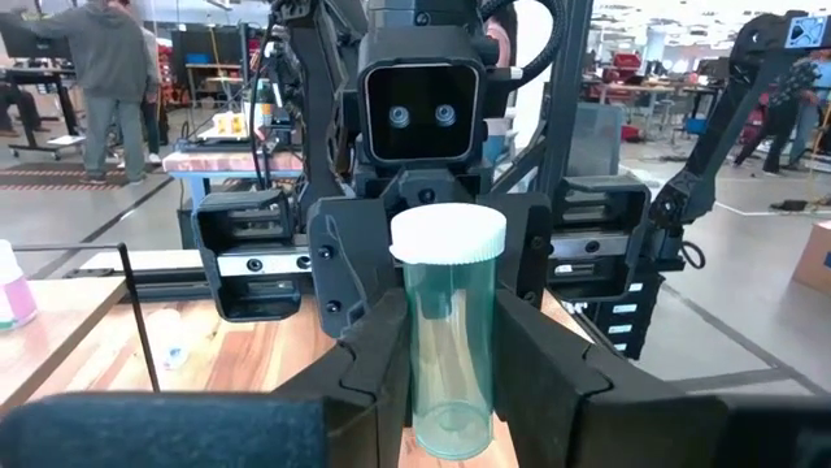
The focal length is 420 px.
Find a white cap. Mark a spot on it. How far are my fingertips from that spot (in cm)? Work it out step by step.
Where the fingertips would meet: at (457, 310), depth ≈ 11.0 cm
White cap: at (446, 233), depth ≈ 9.7 cm
Forward = object depth - fingertip depth = 9.7 - 11.0 = -1.3 cm
Right of the fingertips ≈ -0.4 cm
Down from the fingertips ≈ -2.0 cm
Distance = √(forward² + right² + down²) = √((-1.3)² + (-0.4)² + (-2.0)²) = 2.4 cm
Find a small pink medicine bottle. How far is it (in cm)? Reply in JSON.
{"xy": [21, 313], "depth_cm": 30.8}
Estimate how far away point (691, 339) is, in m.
2.068
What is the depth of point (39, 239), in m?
2.657
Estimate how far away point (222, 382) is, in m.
0.463
